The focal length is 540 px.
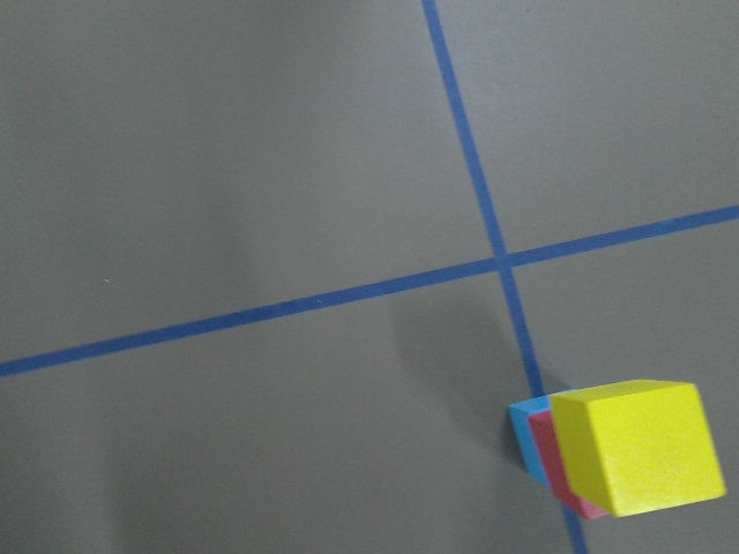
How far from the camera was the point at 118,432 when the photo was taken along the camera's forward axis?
0.376m

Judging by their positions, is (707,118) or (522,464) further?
(707,118)

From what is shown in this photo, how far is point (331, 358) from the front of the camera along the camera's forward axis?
382 millimetres

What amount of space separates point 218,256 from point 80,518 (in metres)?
0.205

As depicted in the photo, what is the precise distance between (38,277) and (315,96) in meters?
0.243

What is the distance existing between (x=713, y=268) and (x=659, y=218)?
5.2cm

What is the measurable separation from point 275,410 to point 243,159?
18.5 cm

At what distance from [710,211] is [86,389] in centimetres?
47.1

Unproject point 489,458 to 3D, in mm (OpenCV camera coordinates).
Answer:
(83, 125, 374)

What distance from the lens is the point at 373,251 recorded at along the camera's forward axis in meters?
0.391

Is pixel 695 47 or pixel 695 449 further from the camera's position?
pixel 695 47

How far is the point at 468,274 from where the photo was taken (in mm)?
389

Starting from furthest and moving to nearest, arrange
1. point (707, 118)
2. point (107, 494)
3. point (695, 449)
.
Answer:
point (707, 118) > point (107, 494) > point (695, 449)

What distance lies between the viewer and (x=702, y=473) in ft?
0.751

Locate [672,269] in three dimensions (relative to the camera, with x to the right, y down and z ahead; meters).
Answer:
(0.220, -0.007, 0.389)

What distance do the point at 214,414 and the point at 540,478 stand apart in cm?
22.3

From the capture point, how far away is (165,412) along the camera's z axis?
37.8cm

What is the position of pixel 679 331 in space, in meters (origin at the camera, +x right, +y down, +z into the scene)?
(0.222, 0.038, 0.384)

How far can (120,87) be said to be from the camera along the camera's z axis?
0.406m

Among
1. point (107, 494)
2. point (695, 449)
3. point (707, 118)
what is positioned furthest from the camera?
point (707, 118)

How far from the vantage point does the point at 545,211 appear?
0.394 m

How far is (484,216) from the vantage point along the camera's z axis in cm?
39.4

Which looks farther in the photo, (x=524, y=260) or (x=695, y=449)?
(x=524, y=260)
